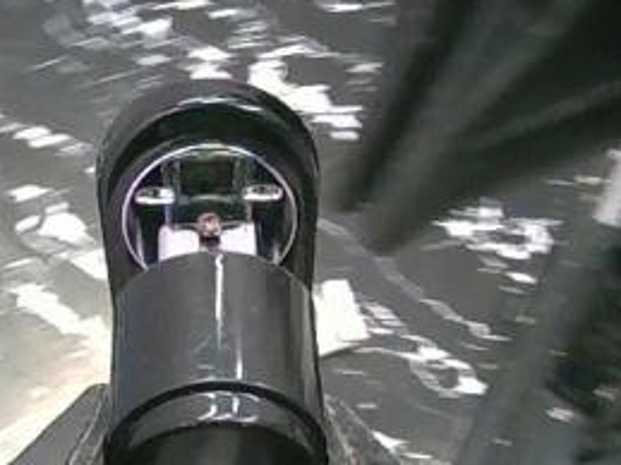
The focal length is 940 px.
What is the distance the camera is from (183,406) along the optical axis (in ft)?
0.38

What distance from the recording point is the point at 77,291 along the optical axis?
1.690ft

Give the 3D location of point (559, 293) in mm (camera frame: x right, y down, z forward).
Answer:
(154, 39, 598)

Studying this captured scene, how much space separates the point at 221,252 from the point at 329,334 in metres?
0.41

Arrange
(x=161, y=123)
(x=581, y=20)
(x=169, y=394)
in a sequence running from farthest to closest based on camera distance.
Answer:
(x=581, y=20) > (x=161, y=123) > (x=169, y=394)

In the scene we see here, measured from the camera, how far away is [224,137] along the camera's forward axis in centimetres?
15.5

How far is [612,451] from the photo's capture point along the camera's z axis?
556 millimetres

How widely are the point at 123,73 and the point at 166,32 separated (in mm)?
45

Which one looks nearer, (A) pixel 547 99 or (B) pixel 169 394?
(B) pixel 169 394

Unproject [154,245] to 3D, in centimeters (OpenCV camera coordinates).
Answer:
(-2.5, 0.2, 15.0)

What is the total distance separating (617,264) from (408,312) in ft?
0.46

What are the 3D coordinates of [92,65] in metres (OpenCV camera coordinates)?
(-0.137, -0.104, 0.589)

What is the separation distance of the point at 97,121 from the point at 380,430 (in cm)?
25.0

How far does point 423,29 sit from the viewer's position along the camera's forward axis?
23.5cm

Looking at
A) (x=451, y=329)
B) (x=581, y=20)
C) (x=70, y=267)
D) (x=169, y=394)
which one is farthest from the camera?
(x=451, y=329)

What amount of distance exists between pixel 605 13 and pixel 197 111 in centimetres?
11.6

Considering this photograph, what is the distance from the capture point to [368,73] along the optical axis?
2.110 ft

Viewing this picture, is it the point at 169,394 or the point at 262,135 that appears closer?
the point at 169,394

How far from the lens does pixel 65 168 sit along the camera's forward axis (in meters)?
0.55

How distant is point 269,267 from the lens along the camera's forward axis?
13.4 cm

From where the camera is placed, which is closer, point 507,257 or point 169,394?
point 169,394

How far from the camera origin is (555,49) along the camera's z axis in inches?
8.88

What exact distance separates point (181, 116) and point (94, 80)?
1.487 feet
